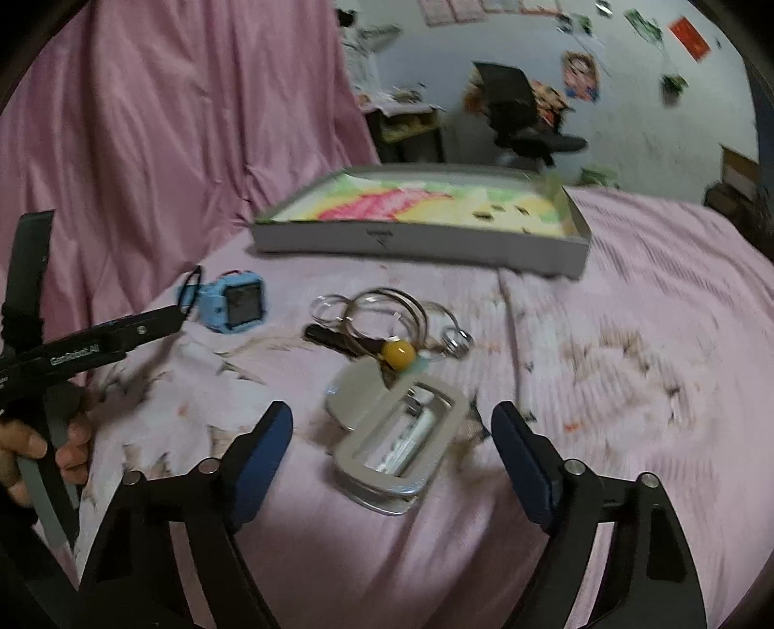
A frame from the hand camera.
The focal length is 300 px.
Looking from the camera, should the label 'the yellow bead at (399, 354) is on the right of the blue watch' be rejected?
No
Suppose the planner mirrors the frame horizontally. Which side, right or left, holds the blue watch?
Right
